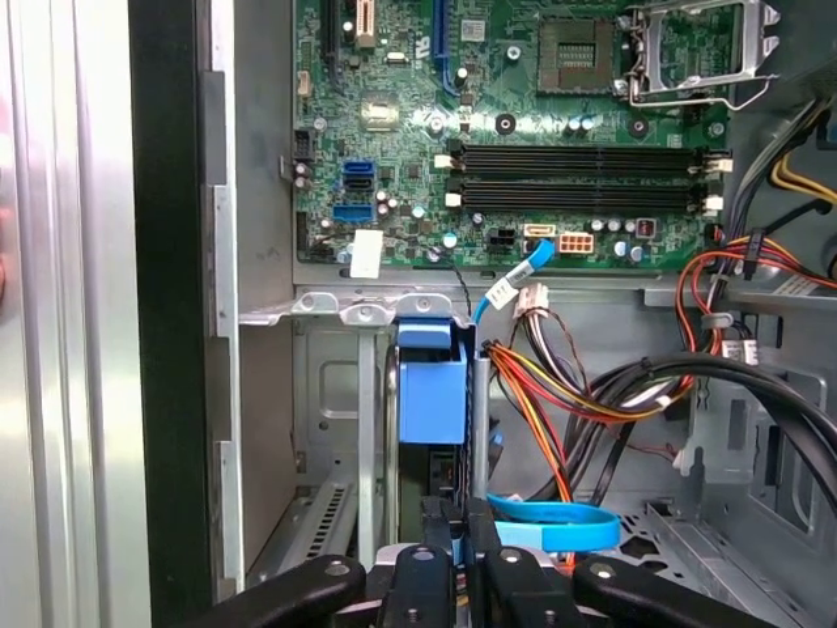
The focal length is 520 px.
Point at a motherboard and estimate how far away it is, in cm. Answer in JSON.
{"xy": [468, 130], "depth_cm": 29.4}
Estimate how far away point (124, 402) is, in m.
0.329
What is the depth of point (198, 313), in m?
0.148
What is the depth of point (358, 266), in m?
0.240
